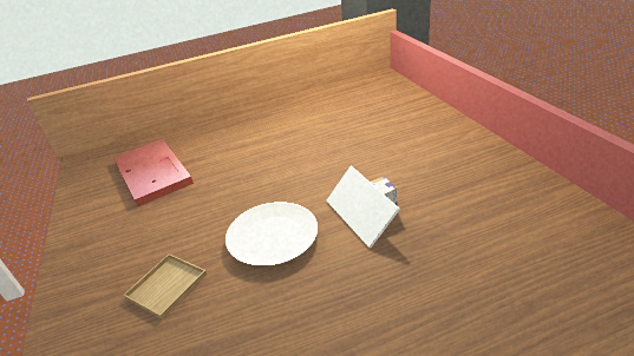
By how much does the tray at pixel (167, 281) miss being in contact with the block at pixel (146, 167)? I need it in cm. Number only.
19.6
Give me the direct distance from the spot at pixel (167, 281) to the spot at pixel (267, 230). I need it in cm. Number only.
19.1
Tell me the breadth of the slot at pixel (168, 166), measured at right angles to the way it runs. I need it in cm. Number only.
2.2
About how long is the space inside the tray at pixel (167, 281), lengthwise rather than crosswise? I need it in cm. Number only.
9.8
